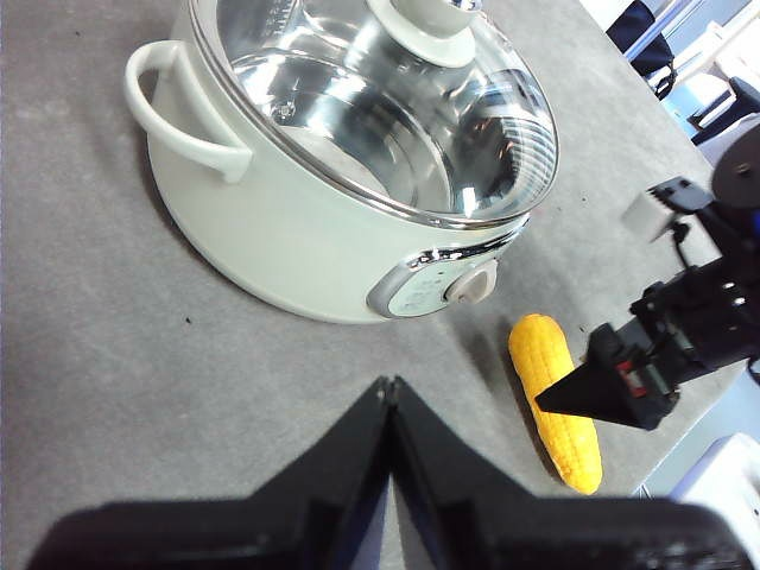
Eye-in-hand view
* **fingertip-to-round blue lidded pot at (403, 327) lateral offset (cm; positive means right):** Not in this picture
* **pixel of the pot:** (297, 226)
